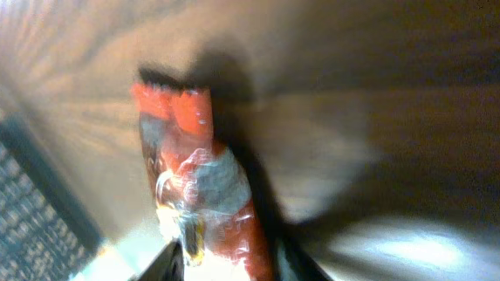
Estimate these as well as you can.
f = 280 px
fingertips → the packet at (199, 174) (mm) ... 31
